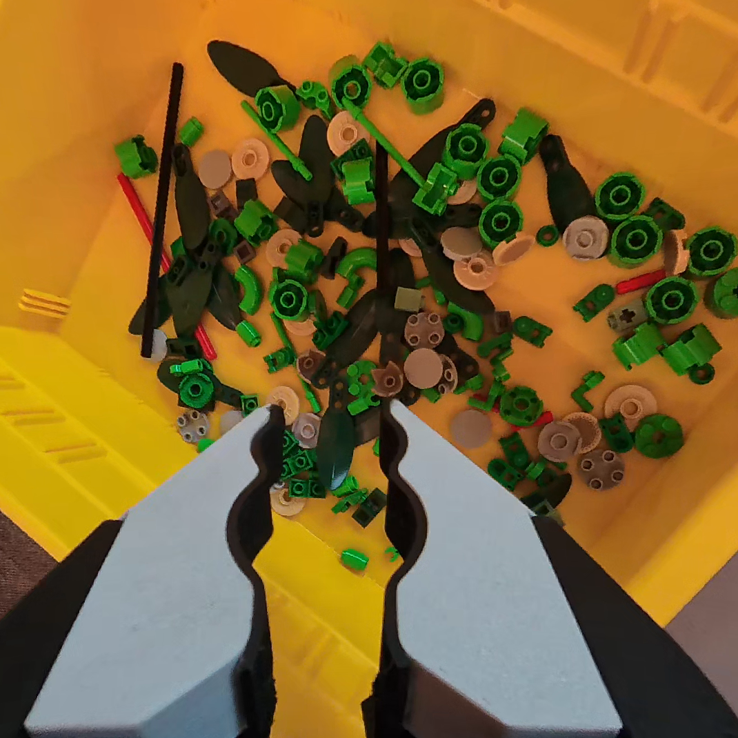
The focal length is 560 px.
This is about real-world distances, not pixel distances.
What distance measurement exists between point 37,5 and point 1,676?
8.92 inches

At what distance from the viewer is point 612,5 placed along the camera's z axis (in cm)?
16.1

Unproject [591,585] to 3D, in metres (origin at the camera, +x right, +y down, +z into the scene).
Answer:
(0.032, 0.033, 0.079)

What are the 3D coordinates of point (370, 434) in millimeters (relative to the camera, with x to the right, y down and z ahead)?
(0, 31, 234)

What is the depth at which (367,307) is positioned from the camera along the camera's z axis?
0.770ft

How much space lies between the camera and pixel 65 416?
216 millimetres

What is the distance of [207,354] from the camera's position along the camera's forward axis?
9.91 inches

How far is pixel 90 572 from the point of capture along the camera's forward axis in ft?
0.254

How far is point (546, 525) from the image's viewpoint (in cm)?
9.2

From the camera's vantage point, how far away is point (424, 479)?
0.337 ft

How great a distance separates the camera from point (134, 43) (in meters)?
0.245

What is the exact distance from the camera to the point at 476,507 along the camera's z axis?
0.313 feet

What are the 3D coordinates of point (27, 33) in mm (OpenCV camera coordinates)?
(-120, -112, 209)
